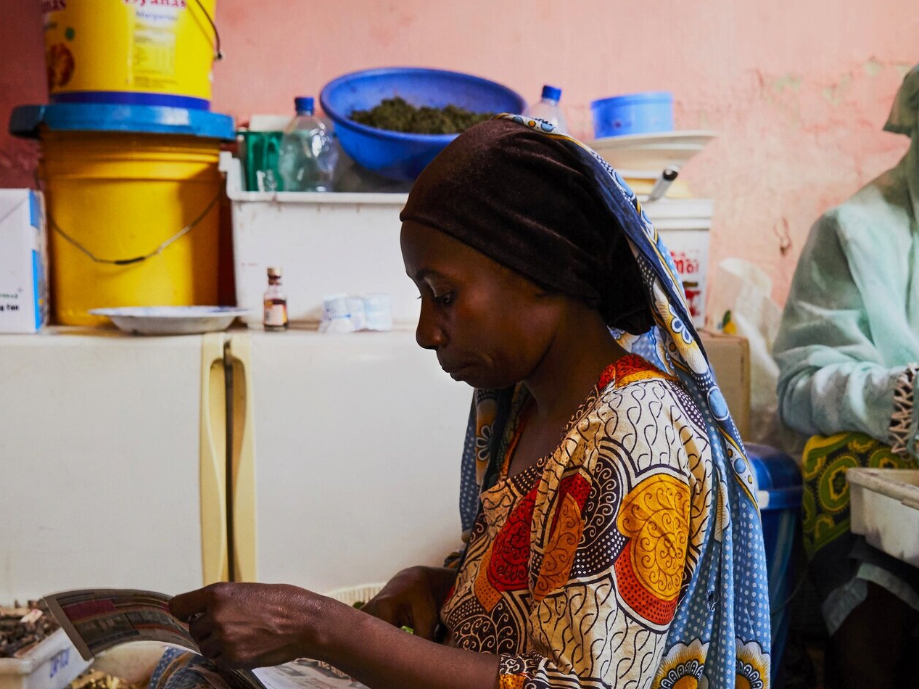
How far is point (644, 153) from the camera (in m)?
3.350
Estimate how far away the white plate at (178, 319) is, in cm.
297.9
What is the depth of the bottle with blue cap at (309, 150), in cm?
319.3
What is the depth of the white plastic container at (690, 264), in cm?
334.6
